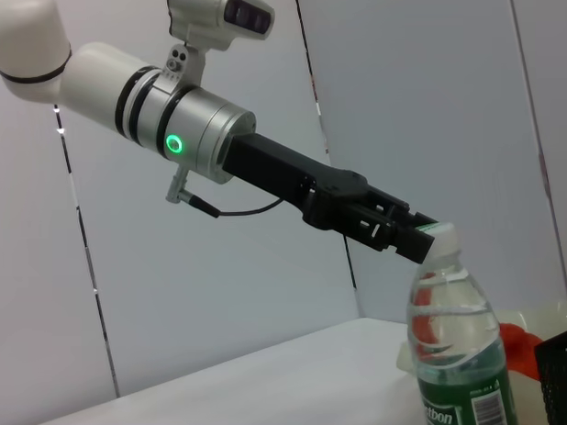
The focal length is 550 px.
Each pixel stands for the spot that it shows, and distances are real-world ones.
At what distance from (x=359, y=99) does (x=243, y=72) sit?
19.3 cm

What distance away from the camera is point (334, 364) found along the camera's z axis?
0.719 metres

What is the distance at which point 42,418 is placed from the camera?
2.523 feet

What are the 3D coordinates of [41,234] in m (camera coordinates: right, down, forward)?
(-0.334, 0.031, 0.781)

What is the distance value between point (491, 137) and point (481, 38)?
4.38 inches

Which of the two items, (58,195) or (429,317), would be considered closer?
(429,317)

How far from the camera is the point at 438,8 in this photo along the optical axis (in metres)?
0.672

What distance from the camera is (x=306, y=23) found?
0.922 meters

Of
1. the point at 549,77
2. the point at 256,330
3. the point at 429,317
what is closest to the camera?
the point at 429,317

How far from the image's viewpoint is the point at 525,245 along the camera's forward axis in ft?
2.054

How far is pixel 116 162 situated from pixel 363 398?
19.07 inches

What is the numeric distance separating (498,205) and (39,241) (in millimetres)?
604

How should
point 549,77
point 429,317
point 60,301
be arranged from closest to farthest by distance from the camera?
1. point 429,317
2. point 549,77
3. point 60,301

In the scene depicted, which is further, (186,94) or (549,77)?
(549,77)

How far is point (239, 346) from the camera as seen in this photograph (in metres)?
0.873

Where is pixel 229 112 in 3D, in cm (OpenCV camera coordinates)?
(-3.8, -7.1, 39.5)

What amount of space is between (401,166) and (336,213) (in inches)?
17.18

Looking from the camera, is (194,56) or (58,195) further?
(58,195)

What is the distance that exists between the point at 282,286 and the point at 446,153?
0.348 meters

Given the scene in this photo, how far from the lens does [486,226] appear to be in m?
0.669

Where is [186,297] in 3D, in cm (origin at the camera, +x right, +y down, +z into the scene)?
(-14.7, 13.0, 84.8)

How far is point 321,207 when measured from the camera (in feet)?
1.217

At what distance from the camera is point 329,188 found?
371 mm
